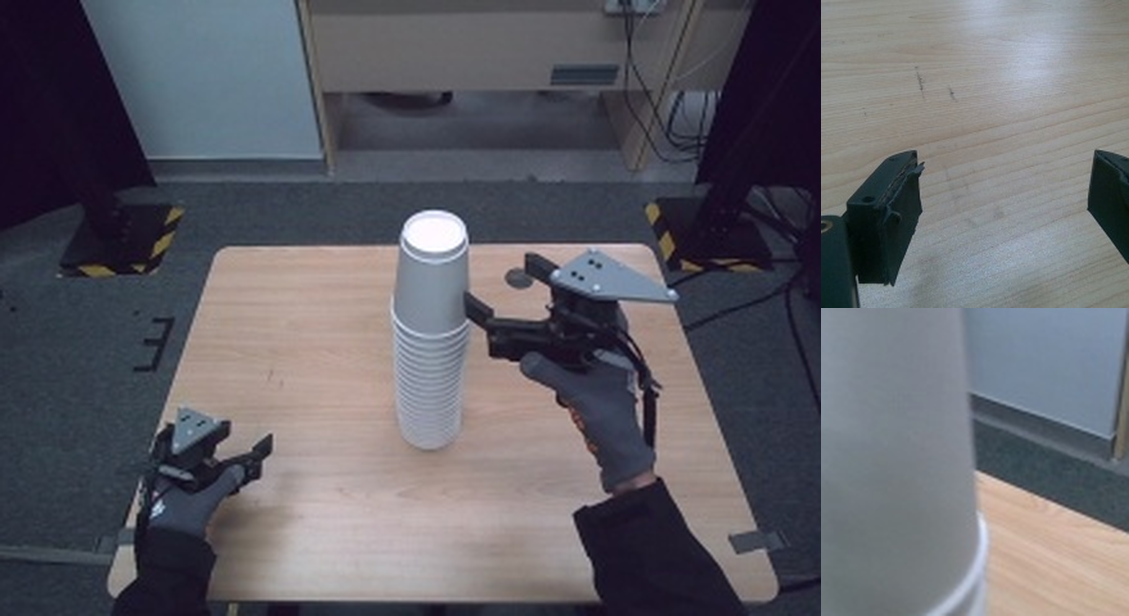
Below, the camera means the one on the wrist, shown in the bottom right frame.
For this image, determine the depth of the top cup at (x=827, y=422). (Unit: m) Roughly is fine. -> About 0.13 m.
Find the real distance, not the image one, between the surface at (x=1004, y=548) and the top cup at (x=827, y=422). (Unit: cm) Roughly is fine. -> About 43 cm.
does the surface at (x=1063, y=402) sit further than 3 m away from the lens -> No.
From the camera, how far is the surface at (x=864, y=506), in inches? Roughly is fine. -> About 5 in.
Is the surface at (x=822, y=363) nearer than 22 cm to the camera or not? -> Yes.
